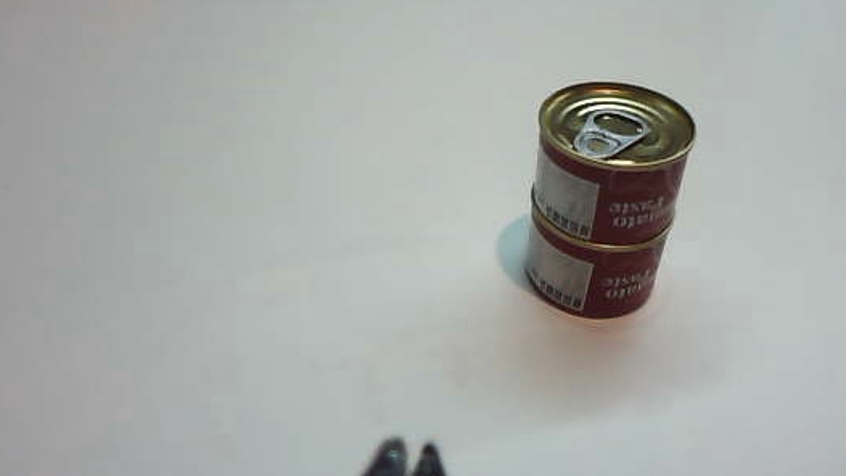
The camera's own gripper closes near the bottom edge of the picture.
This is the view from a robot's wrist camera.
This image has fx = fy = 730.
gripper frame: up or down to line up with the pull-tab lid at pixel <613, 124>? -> down
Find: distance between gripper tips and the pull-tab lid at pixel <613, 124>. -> 17.8 cm
